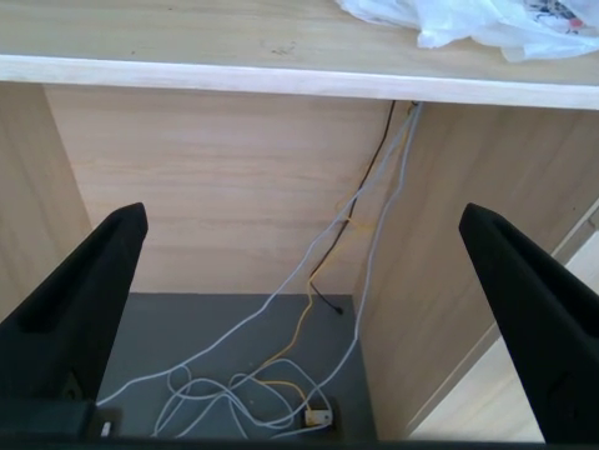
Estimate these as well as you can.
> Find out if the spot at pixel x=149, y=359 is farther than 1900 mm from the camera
No
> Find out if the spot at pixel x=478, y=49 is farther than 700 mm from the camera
No
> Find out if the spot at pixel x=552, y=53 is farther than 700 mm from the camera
No
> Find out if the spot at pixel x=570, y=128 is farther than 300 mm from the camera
Yes
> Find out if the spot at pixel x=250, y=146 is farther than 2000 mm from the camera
No
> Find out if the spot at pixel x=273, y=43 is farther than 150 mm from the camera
Yes
